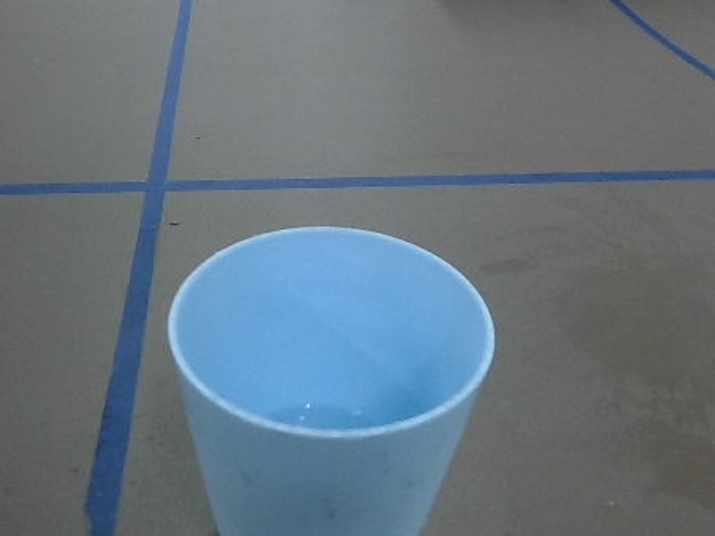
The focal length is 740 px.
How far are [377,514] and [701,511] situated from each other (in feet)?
0.42

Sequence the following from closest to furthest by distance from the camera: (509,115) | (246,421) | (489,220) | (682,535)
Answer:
1. (246,421)
2. (682,535)
3. (489,220)
4. (509,115)

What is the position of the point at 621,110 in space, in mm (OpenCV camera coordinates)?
(176, -106, 506)

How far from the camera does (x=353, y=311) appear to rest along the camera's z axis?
0.22 m

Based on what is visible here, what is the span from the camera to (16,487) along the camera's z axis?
0.756 ft

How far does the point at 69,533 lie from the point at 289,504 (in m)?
0.09

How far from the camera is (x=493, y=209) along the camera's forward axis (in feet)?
1.28

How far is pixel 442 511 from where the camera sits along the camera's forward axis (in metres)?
0.24

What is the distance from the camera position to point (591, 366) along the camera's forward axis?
297mm

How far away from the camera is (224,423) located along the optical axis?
0.514ft

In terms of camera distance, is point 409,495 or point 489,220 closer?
point 409,495

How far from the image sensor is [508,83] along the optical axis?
534 mm

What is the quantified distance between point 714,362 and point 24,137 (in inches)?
14.80

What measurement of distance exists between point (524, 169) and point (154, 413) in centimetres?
26.0

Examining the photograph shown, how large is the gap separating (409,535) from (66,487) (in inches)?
4.45

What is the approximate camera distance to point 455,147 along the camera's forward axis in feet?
1.46

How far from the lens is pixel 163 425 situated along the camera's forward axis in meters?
0.26

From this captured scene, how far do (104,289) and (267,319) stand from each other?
131 mm

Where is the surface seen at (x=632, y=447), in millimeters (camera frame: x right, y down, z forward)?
(95, 62, 265)

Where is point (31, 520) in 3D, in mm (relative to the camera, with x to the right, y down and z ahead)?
(-100, 78, 221)

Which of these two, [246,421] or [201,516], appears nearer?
[246,421]

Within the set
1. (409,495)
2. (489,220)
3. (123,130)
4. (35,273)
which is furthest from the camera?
(123,130)

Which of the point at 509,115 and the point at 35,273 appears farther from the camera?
the point at 509,115
